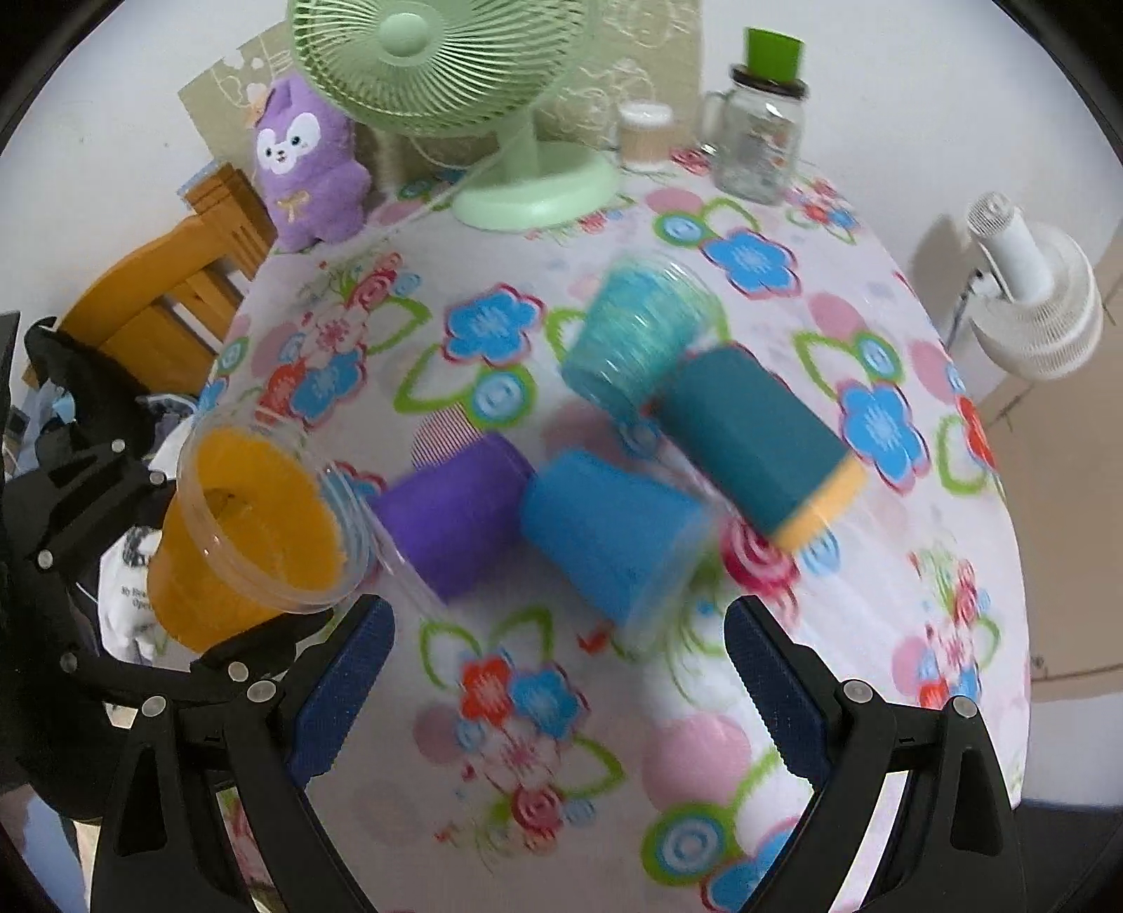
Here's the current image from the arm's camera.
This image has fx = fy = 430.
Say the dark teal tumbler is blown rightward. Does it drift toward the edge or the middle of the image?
The edge
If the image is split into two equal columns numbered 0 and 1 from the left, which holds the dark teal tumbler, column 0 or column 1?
Column 1
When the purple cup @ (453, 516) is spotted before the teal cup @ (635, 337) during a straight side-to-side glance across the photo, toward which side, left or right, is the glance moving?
Right
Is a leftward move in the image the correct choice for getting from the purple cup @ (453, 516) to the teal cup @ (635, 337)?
No
